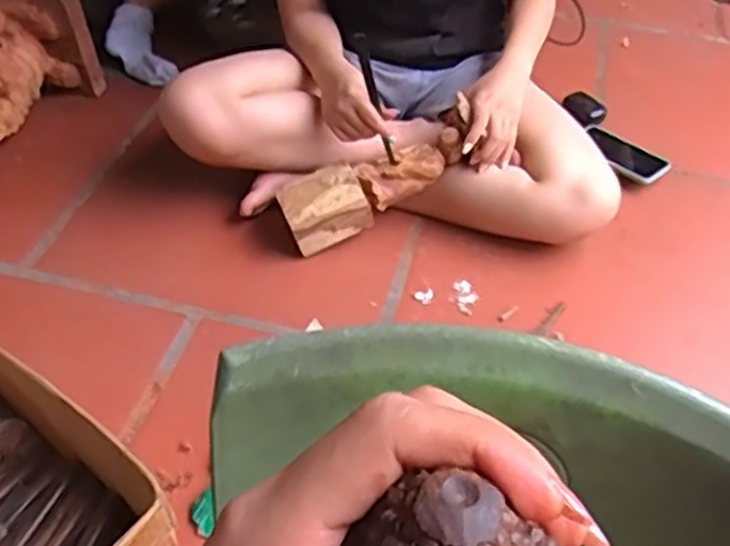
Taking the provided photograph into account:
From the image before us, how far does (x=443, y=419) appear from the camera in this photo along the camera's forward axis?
162 mm

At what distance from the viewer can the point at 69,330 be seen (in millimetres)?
987

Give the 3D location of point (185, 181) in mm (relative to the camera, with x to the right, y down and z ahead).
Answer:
(-268, -136, 1160)

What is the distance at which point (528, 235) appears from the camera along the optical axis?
1071 mm

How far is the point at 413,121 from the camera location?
1206mm

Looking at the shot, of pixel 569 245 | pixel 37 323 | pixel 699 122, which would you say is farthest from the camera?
pixel 699 122

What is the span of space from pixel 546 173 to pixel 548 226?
0.074 metres

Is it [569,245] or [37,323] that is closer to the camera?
[37,323]

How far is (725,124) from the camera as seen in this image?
1325 millimetres

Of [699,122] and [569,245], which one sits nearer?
[569,245]

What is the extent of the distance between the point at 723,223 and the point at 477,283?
0.391 m

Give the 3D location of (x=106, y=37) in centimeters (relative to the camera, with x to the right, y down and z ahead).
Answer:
(-46.2, -42.0, 138.8)

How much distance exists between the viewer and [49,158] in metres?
1.188

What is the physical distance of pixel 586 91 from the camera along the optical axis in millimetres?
1384

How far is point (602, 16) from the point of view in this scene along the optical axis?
5.028 ft

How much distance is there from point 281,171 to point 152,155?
256 mm

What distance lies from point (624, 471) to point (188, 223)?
854mm

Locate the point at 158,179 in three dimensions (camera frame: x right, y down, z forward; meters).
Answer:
(-0.311, -0.141, 1.172)

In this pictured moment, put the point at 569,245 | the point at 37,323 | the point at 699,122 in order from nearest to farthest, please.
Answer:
the point at 37,323, the point at 569,245, the point at 699,122

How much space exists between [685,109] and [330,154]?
677 millimetres

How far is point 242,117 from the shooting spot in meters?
1.009

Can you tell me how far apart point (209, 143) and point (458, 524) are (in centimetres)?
90.9

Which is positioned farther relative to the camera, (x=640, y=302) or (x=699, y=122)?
(x=699, y=122)
